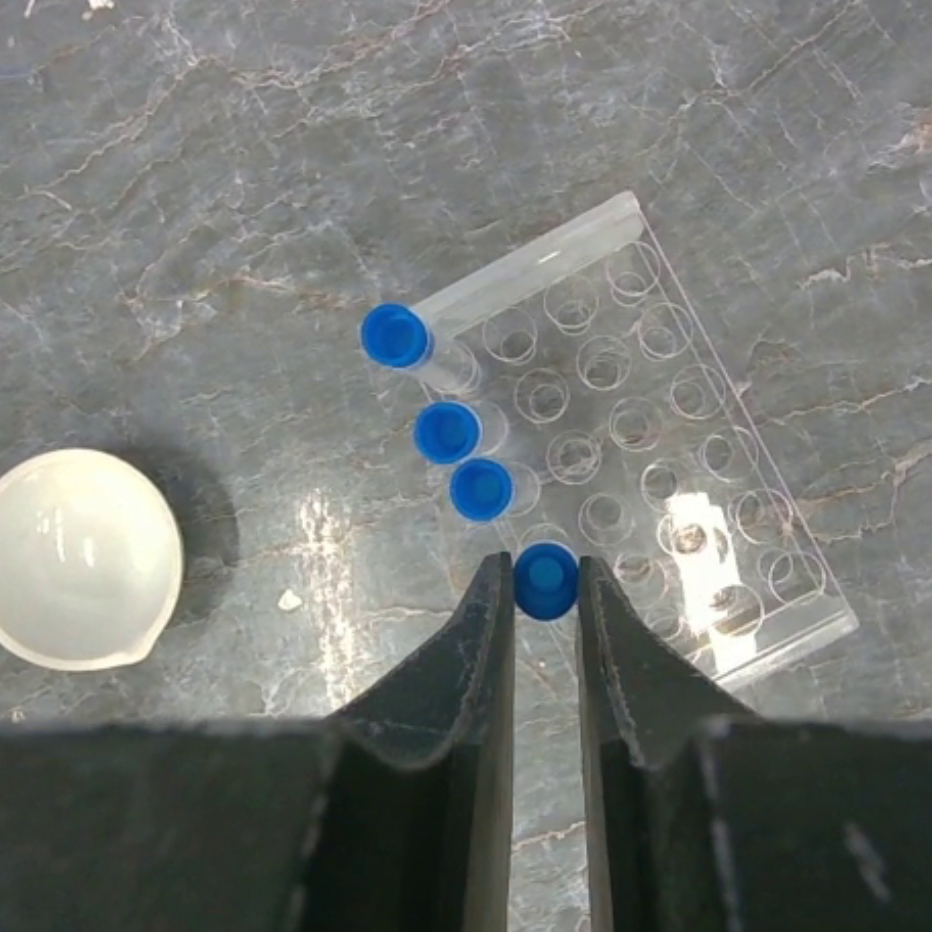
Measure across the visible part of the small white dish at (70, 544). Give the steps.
True size ~ 6.4 cm
Edges: (73, 450), (73, 669)
Size in the image = 669 - 450 = 219 px
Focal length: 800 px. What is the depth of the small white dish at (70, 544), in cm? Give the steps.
Distance = focal length * true size / size in the image = 800 * 6.4 / 219 = 23.4 cm
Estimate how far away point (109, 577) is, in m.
0.243
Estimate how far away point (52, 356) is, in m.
0.256
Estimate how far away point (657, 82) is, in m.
0.249
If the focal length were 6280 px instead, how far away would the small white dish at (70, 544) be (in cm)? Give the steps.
Distance = focal length * true size / size in the image = 6280 * 6.4 / 219 = 183.5 cm
